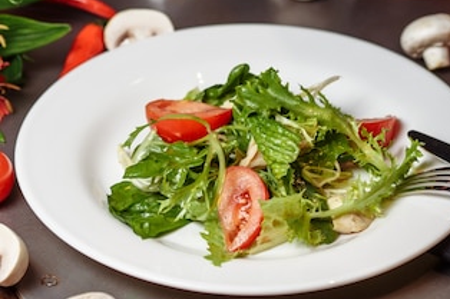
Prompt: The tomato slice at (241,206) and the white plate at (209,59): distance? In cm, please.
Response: Somewhere around 16.3 centimetres.

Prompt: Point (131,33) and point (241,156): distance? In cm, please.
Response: Somewhere around 18.2 centimetres.

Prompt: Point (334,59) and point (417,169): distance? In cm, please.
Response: Somewhere around 12.7 centimetres.

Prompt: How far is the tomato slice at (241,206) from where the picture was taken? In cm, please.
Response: Roughly 125.7 centimetres from the viewpoint.

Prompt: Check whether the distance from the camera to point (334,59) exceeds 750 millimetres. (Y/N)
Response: Y

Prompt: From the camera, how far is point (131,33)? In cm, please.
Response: It's roughly 144.1 centimetres from the lens.

